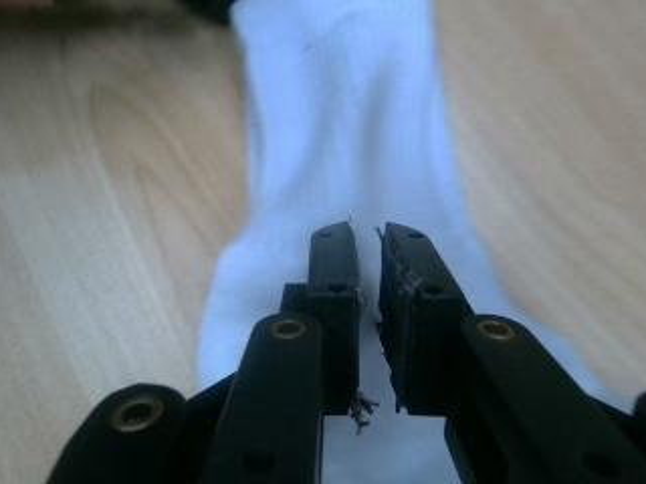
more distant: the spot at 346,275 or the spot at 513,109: spot at 513,109
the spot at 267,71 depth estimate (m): 0.16
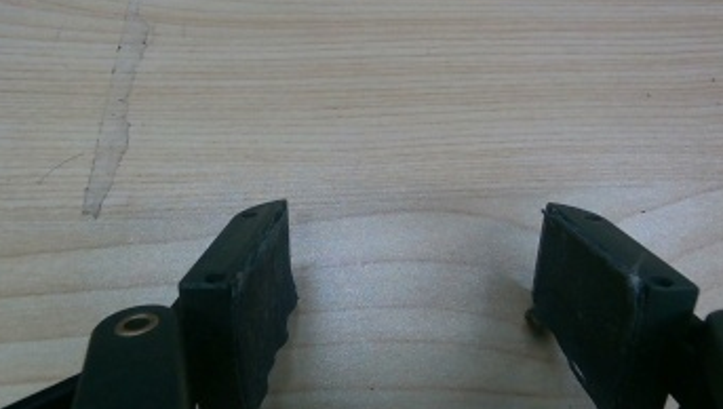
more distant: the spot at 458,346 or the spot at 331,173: spot at 331,173
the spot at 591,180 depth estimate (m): 0.12
